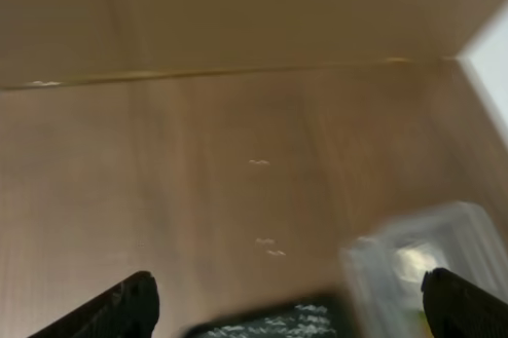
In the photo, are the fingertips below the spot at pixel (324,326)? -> no
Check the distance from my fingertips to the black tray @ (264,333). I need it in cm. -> 32.4
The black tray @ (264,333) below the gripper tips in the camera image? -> yes
